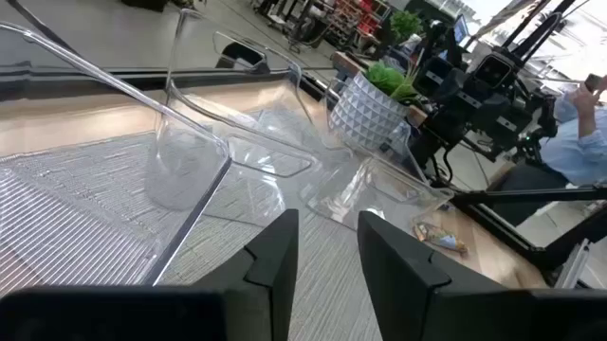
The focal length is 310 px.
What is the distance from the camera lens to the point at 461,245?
1.737 feet

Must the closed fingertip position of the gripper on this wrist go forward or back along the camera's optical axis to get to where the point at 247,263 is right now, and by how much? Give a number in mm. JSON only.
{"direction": "back", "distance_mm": 42}

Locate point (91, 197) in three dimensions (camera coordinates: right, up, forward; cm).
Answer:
(-16.3, -1.8, 23.2)

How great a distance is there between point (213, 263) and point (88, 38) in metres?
2.663

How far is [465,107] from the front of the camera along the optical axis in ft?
1.716

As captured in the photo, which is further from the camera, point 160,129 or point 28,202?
point 160,129

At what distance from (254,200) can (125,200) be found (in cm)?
12.7

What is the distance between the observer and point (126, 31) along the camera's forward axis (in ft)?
8.560

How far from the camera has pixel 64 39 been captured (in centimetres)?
202.0

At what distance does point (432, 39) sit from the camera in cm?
164.8

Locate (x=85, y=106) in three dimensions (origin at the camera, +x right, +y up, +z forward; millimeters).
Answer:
(-220, 67, 304)

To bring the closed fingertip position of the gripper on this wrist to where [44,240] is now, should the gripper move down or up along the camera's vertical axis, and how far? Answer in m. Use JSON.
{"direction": "down", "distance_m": 0.023}

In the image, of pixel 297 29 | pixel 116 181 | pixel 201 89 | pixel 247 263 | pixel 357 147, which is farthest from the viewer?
pixel 297 29

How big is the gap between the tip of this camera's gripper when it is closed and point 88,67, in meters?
0.186

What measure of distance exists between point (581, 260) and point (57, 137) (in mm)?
897

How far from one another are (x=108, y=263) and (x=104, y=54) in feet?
8.197

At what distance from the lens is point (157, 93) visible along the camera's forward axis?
0.393 meters

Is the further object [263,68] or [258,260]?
[263,68]

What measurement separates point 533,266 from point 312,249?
63.8 cm

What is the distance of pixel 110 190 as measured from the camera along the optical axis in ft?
0.810

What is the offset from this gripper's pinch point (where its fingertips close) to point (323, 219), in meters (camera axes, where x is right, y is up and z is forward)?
(0.012, -0.037, 0.269)

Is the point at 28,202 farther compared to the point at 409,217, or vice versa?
the point at 409,217

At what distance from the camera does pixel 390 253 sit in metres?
0.075

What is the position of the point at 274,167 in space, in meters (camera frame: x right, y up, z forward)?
(-0.041, 0.008, 0.410)

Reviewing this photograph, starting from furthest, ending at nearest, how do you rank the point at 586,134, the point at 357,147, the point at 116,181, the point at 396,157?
the point at 586,134 → the point at 396,157 → the point at 357,147 → the point at 116,181

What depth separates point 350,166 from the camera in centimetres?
55.0

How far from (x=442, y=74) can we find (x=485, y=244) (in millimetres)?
354
